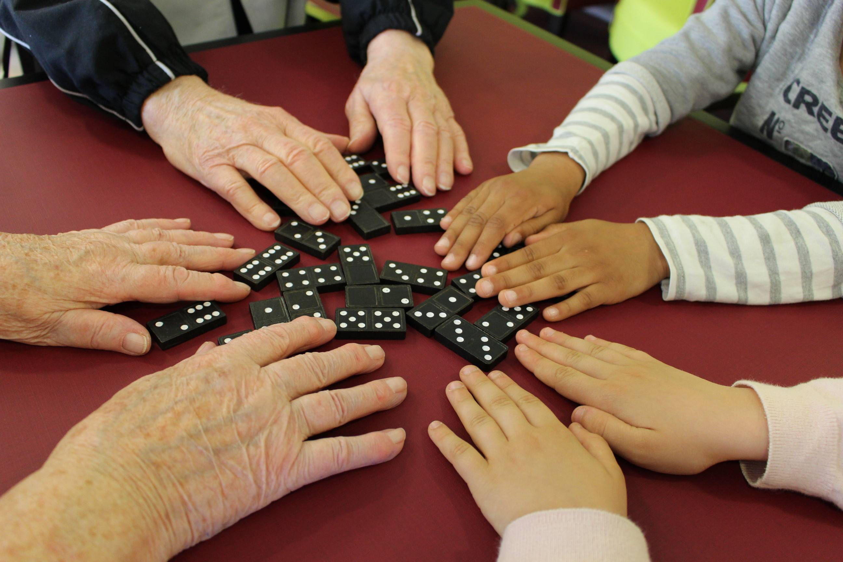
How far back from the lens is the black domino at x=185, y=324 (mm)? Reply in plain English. The depth is 417 millimeters.
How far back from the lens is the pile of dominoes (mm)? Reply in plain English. The depth is 464 millimeters.
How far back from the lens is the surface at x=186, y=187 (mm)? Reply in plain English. The depth is 531 millimeters.
